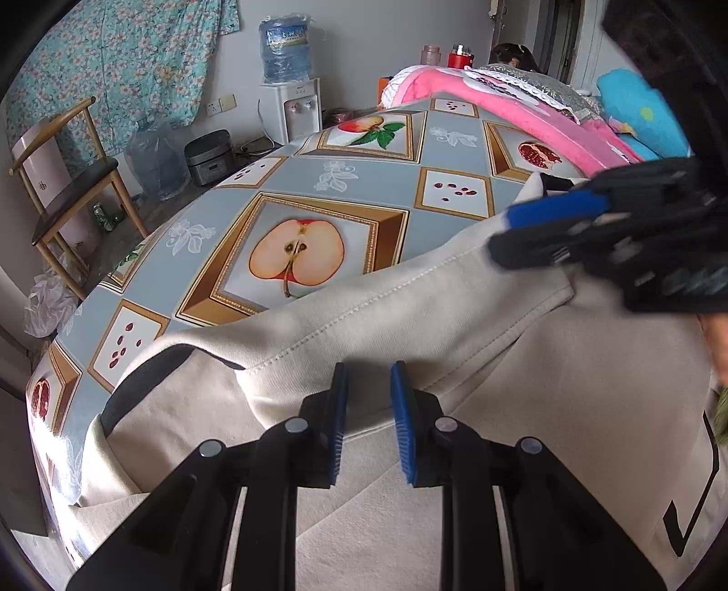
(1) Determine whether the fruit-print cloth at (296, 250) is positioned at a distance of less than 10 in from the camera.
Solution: yes
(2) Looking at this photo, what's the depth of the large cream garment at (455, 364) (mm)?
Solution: 120
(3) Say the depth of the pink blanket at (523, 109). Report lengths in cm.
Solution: 31.7
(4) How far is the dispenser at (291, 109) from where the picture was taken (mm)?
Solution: 1163
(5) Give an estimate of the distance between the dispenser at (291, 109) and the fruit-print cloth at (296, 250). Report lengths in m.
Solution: 1.428
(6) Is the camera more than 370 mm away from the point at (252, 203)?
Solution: no
